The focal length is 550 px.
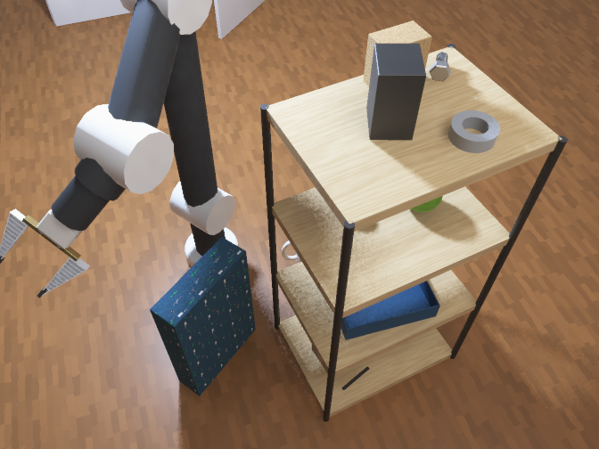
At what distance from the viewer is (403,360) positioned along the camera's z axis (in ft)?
3.801

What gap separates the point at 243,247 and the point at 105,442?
53.5 cm

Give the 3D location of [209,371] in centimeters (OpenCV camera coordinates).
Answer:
(-18.3, 29.9, 110.4)

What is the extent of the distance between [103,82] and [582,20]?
1.685 m

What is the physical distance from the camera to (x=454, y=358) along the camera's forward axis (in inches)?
46.45

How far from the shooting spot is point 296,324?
1208 mm

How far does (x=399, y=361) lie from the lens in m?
1.157

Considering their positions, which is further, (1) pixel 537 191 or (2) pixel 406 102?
(1) pixel 537 191

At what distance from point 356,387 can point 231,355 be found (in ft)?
0.890

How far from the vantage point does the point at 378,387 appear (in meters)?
1.120

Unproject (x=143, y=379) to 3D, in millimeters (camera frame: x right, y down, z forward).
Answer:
(-330, 328, 1143)

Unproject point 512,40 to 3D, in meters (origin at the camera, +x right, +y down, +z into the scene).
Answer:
(0.733, -0.634, 1.920)

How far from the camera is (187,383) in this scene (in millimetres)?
1109

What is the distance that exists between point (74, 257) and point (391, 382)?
0.668 metres

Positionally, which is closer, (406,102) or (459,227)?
(406,102)

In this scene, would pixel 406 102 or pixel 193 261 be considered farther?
pixel 193 261

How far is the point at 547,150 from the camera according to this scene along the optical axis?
70.3cm

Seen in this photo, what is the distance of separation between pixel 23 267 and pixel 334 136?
974mm

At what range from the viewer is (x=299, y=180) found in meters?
1.505

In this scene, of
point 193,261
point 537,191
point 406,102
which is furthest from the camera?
point 193,261

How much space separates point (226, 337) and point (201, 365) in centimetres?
7.6

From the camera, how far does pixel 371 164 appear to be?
0.671 meters

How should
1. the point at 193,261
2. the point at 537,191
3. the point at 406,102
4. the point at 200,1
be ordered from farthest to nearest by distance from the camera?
the point at 193,261 > the point at 200,1 > the point at 537,191 > the point at 406,102
